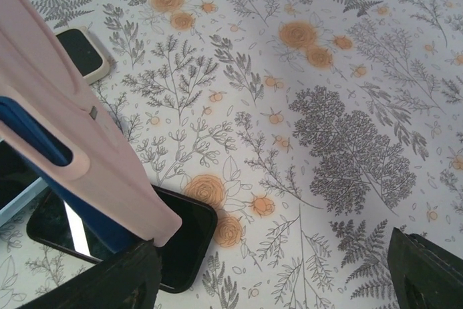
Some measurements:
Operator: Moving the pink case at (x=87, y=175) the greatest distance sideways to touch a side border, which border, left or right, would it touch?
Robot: Right
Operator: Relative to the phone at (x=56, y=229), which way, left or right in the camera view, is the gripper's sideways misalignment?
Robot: Right
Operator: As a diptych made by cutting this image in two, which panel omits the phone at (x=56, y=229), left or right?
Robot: Right
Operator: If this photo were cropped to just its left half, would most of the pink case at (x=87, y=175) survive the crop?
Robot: Yes
